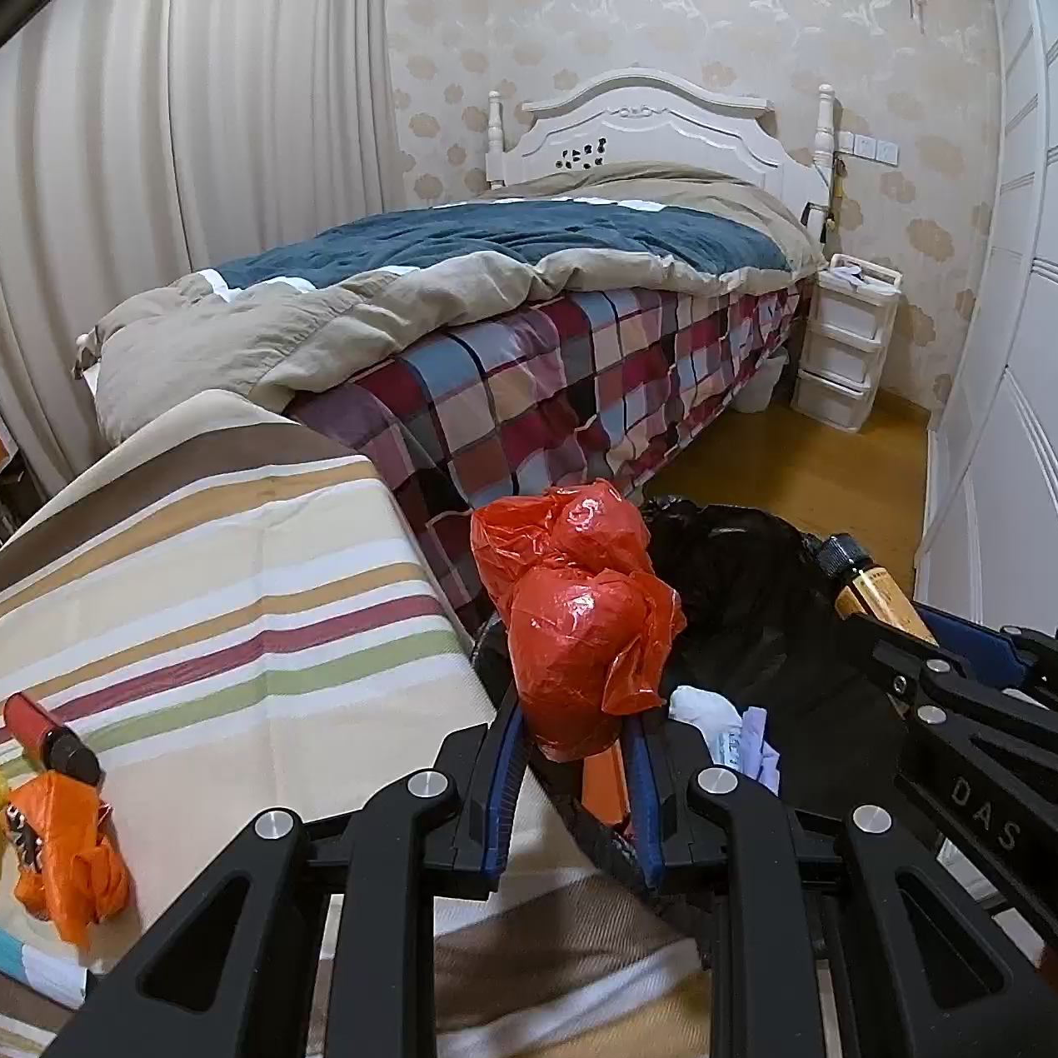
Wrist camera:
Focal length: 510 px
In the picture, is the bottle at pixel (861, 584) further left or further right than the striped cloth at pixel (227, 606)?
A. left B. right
B
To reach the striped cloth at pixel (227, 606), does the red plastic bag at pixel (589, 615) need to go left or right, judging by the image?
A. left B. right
A
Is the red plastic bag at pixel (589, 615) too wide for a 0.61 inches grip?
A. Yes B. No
A
